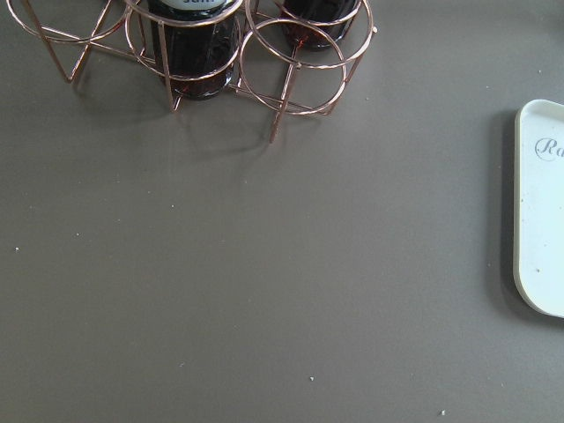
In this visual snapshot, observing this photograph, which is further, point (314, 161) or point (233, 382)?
point (314, 161)

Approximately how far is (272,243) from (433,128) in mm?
201

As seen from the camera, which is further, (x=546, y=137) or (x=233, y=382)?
(x=546, y=137)

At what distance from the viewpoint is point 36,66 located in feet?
1.137

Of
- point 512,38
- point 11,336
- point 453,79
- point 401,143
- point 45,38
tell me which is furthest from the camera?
point 512,38

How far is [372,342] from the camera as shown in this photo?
0.339 meters

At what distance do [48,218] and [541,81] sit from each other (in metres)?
0.507

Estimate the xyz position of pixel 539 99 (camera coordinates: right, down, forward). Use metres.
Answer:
(0.279, -0.125, 0.443)

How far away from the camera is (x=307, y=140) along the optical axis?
0.377 m

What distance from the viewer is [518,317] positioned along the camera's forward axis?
14.58 inches

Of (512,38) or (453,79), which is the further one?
(512,38)

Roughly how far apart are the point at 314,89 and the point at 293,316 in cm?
21.2

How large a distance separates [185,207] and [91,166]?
3.24 inches

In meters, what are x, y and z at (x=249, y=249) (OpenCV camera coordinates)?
(-0.027, 0.030, 0.340)

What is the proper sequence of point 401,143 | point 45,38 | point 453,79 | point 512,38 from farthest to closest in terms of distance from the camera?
1. point 512,38
2. point 453,79
3. point 401,143
4. point 45,38

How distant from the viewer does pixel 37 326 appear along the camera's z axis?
0.296m

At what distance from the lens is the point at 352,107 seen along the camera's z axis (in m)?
0.395

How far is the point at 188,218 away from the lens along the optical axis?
0.337 m

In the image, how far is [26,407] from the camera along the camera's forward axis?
282 millimetres

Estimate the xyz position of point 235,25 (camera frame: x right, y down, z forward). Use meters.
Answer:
(-0.035, -0.142, 0.310)

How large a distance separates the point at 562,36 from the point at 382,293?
0.387 m

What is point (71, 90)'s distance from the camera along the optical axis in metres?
0.347

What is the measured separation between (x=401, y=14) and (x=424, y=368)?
13.98 inches
